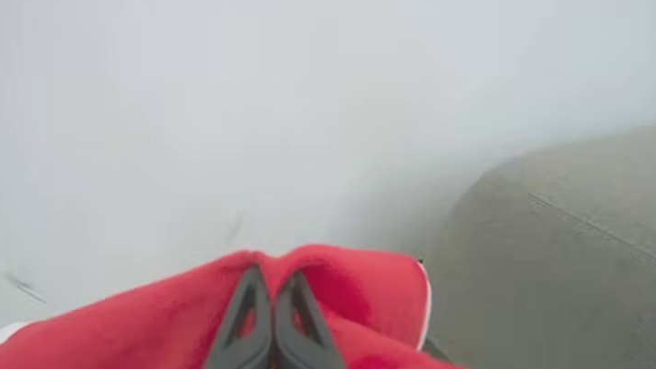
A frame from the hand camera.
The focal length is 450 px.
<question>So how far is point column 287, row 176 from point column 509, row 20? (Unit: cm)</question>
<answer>Straight line: 40.3 cm.</answer>
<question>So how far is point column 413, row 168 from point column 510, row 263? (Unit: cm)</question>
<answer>Straight line: 29.8 cm.</answer>
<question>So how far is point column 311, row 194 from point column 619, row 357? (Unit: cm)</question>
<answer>Straight line: 41.9 cm.</answer>
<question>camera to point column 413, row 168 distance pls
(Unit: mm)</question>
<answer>Looks like 755 mm.</answer>
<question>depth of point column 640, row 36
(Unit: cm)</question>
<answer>I'd say 89.3 cm.</answer>
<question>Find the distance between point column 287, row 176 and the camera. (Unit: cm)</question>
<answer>Approximately 63.4 cm.</answer>
